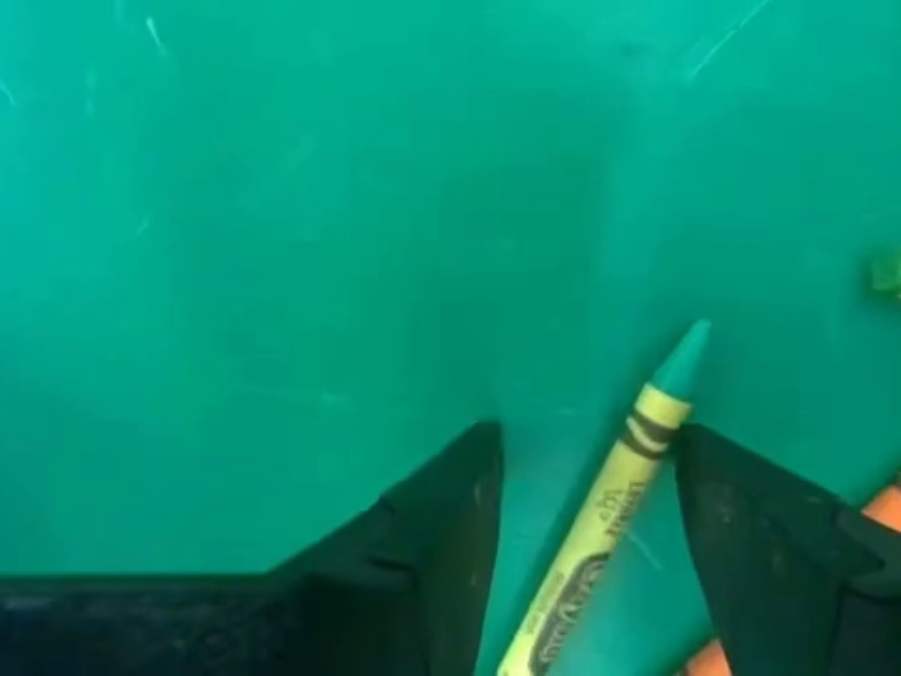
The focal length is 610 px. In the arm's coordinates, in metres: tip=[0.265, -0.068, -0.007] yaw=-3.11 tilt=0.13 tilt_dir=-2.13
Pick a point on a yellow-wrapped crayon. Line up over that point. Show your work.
Yellow-wrapped crayon: at (633, 468)
Where the gripper would land: (590, 449)
Offset right in the picture ≈ 0.007 m
Offset up in the picture ≈ -0.001 m
Picture right, in the arm's axes = (cos(yaw), sin(yaw)) = (cos(-3.11), sin(-3.11)) = (-1.000, -0.032)
Picture up, in the arm's axes = (-sin(yaw), cos(yaw)) = (0.032, -1.000)
Move = offset right · picture right + offset up · picture up = 0.007 · (-1.000, -0.032) + (-0.001) · (0.032, -1.000) = (-0.007, 0.001) m
New position = tip + move = (0.265, -0.068) + (-0.007, 0.001) = (0.258, -0.067) m
Length of the move = √((-0.007)² + 0.001²) = 0.007 m
Lined up already (within 0.02 m)? 0.007 < 0.02, so yes
